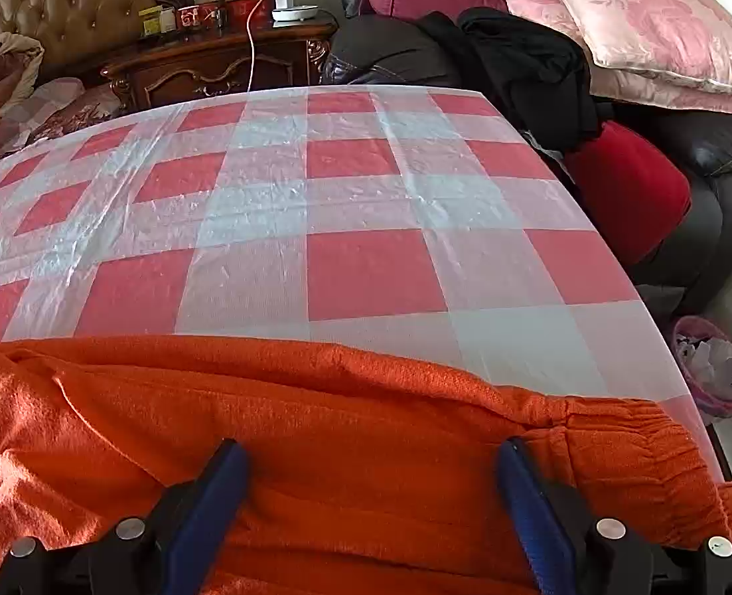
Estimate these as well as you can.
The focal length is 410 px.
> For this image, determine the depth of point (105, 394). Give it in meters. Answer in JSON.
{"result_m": 0.113}
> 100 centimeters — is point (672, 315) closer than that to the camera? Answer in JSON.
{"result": true}
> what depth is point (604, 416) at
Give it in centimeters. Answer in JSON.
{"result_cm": 11.0}
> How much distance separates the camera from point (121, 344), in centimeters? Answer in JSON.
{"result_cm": 13.2}
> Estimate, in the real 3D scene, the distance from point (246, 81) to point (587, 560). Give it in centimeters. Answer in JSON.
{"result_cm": 104.2}
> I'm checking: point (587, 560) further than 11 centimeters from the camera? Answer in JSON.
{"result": false}
